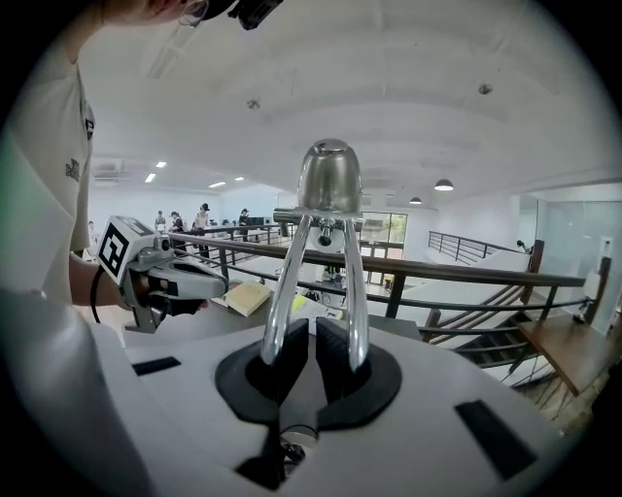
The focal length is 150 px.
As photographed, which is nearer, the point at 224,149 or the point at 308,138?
the point at 224,149

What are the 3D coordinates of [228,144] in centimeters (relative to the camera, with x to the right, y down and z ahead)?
(-194.9, -240.4, 274.3)

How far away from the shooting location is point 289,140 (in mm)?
3866

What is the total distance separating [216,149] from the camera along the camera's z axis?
8.519ft

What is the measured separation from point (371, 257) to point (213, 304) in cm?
94.3

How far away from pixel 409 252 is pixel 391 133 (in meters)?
6.654

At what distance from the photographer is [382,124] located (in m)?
2.909

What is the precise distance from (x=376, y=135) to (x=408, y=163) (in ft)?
6.673

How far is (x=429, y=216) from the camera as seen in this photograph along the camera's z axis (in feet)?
21.953

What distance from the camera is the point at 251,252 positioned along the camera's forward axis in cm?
106.5

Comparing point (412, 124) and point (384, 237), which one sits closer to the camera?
point (412, 124)

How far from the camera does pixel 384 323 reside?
642 millimetres

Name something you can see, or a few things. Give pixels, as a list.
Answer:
- lamp (329, 180)

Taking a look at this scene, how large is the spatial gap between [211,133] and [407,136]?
193.01 inches

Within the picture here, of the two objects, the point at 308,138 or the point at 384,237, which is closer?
the point at 308,138

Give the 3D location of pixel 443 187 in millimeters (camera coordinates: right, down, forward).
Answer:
(3554, -1598, 3022)

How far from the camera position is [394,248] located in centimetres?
830.8

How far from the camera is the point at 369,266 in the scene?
0.769 m
